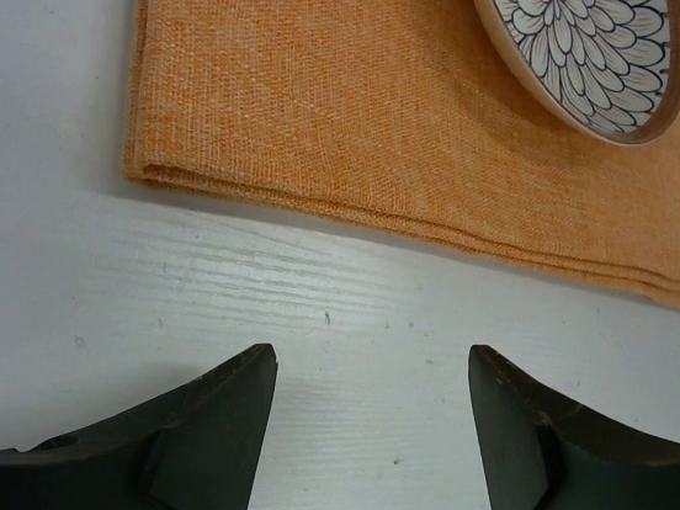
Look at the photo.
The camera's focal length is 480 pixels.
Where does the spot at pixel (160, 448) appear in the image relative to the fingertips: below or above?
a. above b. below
b. below
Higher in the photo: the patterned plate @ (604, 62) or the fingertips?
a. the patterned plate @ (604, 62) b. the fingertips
a. the patterned plate @ (604, 62)
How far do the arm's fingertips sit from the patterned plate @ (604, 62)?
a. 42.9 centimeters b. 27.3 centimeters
b. 27.3 centimeters
